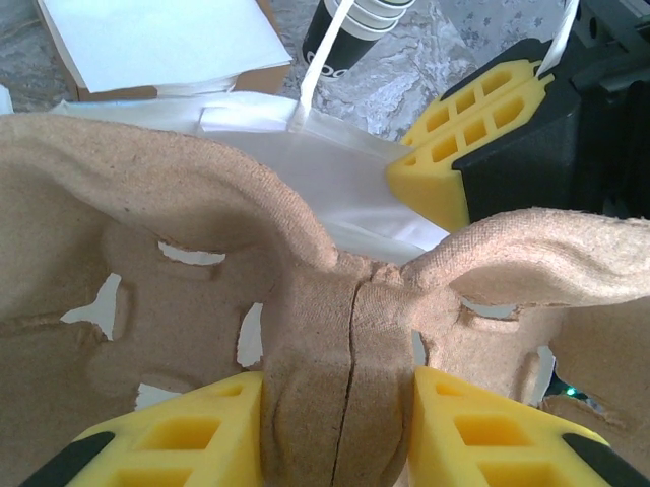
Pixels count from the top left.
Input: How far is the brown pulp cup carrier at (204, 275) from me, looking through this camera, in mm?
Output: 102 mm.
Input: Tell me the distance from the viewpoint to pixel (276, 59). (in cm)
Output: 41.3 cm.
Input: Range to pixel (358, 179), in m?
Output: 0.166 m.
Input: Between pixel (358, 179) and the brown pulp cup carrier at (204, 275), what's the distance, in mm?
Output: 85 mm.
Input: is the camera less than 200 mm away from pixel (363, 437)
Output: Yep.
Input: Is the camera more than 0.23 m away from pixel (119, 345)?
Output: Nope.
